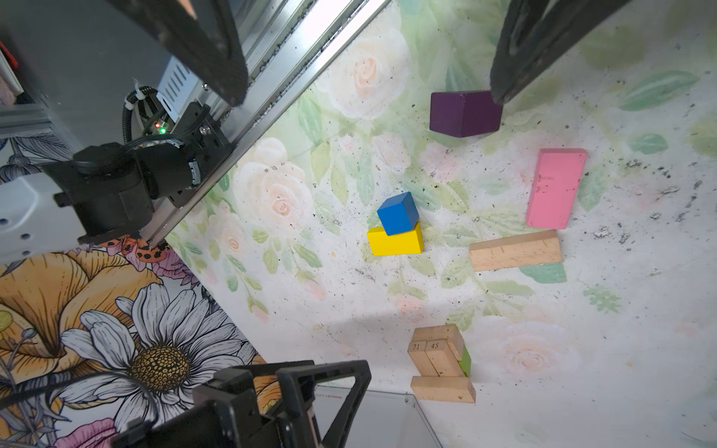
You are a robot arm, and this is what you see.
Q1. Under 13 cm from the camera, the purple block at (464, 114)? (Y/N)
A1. N

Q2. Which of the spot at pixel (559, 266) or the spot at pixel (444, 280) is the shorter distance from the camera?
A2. spot at pixel (559, 266)

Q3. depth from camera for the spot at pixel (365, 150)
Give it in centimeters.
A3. 26.7

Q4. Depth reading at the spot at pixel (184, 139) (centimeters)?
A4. 34.9

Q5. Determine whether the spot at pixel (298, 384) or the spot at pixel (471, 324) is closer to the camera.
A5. spot at pixel (298, 384)

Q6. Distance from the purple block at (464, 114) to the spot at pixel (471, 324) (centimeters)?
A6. 23.7

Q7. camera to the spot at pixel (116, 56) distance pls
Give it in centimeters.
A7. 34.2

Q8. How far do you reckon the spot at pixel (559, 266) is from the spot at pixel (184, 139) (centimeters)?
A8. 47.6

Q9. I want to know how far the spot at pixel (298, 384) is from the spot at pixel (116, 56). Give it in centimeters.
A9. 47.0

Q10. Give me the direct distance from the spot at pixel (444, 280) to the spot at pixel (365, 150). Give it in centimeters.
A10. 16.8

